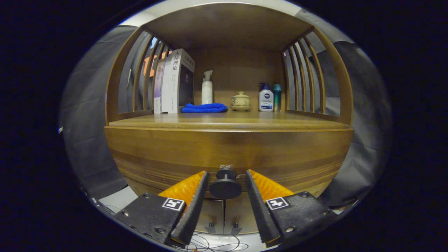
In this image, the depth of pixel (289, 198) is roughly 6.1 cm.
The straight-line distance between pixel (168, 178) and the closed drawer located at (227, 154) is 11.6 cm.
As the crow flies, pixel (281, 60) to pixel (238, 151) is 55.8 cm.
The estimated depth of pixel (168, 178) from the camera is 15.1 cm.
